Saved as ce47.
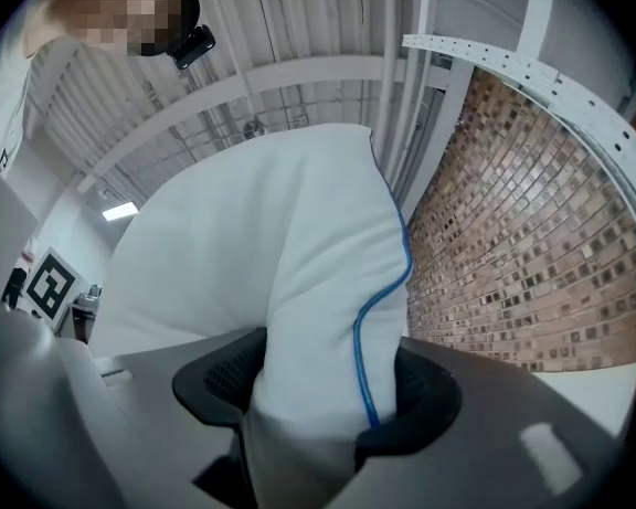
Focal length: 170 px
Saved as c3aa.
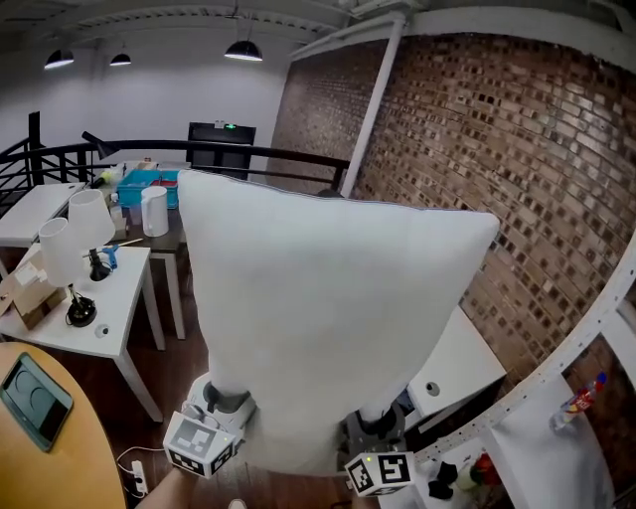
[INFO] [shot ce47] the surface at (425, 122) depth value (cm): 134
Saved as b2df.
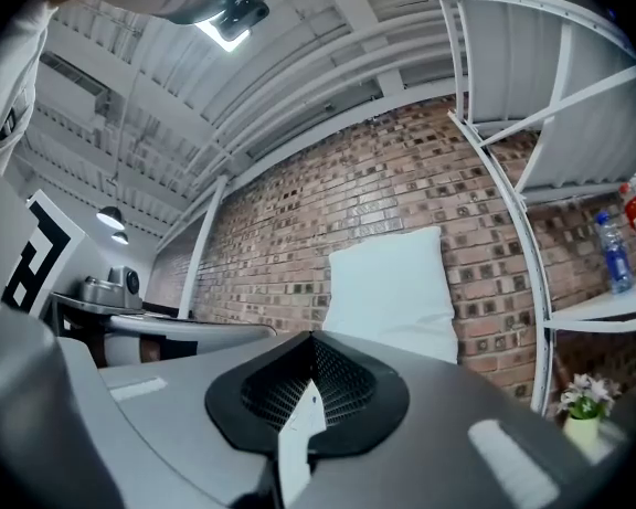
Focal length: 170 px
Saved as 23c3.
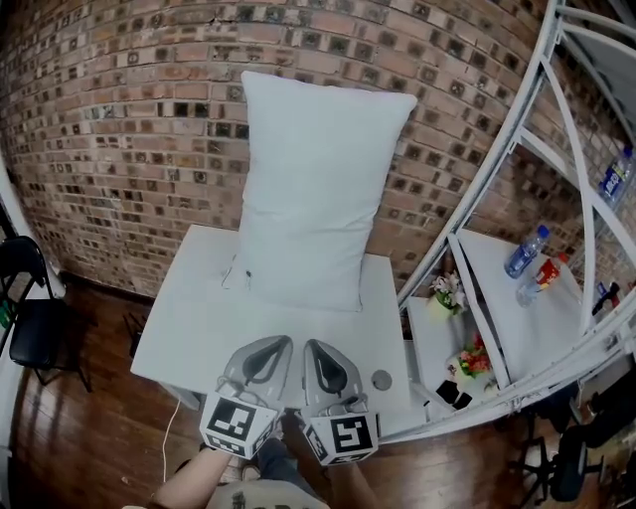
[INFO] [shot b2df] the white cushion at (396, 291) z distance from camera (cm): 41
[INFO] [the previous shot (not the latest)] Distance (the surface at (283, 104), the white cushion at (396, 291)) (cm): 155
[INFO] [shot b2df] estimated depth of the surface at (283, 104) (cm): 106
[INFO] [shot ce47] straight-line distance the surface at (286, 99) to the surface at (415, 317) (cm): 276
